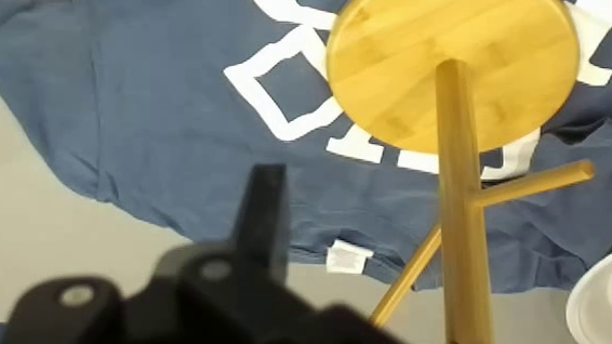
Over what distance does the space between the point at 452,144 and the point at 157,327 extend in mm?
350

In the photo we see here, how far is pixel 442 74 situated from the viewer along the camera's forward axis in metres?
0.485

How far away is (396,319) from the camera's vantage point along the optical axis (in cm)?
74.4

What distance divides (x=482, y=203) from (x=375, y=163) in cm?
16.7

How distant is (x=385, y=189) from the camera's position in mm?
578

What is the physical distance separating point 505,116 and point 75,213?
0.363 metres

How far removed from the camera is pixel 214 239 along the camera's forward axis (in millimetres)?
651

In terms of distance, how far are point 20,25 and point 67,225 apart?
0.719 ft

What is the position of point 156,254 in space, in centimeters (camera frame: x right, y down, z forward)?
(-12.8, 7.0, 70.4)

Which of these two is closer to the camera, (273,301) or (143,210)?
(273,301)

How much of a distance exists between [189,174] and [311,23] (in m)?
0.174

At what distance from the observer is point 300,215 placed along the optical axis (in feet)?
2.030

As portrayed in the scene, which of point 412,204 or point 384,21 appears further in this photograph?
point 412,204

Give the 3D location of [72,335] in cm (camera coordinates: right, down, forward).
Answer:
(-2.9, 2.0, 10.4)

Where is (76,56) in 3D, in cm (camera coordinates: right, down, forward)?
(-15.3, -7.8, 53.3)

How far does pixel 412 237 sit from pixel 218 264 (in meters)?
0.503

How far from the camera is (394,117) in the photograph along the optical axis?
20.64 inches

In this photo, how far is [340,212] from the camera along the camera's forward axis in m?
0.606

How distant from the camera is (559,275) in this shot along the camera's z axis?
62.2cm

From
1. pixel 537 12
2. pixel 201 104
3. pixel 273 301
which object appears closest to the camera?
pixel 273 301

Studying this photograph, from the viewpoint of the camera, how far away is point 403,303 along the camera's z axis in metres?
0.725

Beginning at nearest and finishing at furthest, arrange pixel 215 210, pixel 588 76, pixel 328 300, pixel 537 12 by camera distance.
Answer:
pixel 537 12 < pixel 588 76 < pixel 215 210 < pixel 328 300
